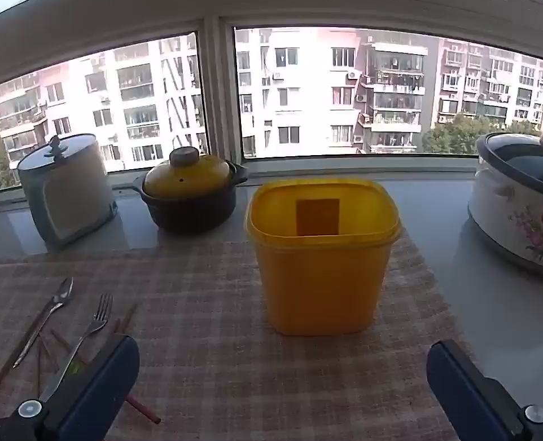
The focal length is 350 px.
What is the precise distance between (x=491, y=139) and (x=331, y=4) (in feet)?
1.168

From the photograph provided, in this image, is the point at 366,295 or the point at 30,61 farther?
the point at 30,61

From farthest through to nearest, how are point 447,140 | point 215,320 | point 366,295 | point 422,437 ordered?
1. point 447,140
2. point 215,320
3. point 366,295
4. point 422,437

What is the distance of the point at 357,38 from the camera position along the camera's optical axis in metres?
0.600

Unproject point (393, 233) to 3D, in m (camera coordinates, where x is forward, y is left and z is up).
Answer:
(0.290, -0.106, -0.010)

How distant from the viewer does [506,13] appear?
49.2cm

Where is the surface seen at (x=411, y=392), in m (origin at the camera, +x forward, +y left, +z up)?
(0.292, -0.138, -0.168)

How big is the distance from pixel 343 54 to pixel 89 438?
2.284 ft

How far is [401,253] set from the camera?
0.476 m

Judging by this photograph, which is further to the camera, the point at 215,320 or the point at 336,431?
the point at 215,320

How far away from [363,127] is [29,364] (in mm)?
725

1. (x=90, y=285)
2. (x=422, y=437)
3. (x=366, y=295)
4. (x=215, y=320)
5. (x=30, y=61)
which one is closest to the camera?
(x=422, y=437)

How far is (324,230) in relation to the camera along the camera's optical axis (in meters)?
0.403

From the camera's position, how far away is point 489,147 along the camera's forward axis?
18.09 inches

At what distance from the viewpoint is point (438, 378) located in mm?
93

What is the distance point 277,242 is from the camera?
11.31 inches

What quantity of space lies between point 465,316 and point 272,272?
0.250 meters

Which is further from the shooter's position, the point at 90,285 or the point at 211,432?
the point at 90,285

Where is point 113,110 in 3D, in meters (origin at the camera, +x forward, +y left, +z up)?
(0.661, 0.336, 0.236)

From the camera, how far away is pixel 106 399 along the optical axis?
0.080 meters

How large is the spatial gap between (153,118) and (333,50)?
15.29 inches

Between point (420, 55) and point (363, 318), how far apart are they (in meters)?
0.561

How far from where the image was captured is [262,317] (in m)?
0.396
